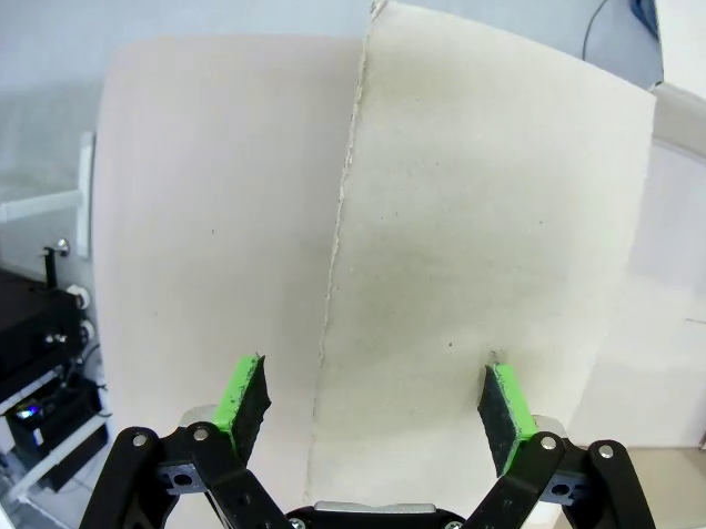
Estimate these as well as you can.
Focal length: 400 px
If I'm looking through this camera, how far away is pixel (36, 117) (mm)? It's 1242 millimetres away.
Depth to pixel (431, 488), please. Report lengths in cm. Estimated at 15.3 centimetres.
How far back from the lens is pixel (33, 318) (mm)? Approximately 1061 millimetres.
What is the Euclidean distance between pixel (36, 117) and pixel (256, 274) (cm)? I'd say 171.5 centimetres.
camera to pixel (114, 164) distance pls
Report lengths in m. Somewhere near 0.286 metres.
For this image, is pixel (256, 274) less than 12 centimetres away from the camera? no
